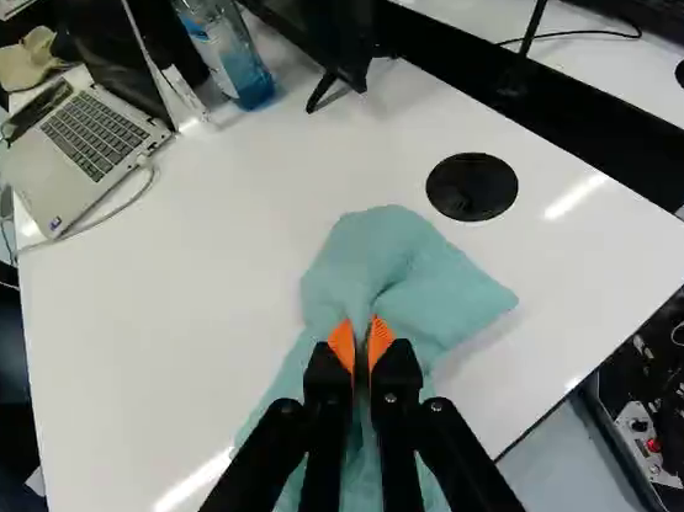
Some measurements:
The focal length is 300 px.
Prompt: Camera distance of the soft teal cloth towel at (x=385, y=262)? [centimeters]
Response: Roughly 22.0 cm.

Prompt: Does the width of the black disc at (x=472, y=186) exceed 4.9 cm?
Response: Yes.

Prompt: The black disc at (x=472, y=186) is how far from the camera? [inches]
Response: 11.9 in, roughly.

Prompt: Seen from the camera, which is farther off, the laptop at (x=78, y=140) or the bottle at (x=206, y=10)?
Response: The laptop is the farther one.

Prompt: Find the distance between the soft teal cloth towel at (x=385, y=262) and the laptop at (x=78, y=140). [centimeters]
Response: About 57.3 cm apart.

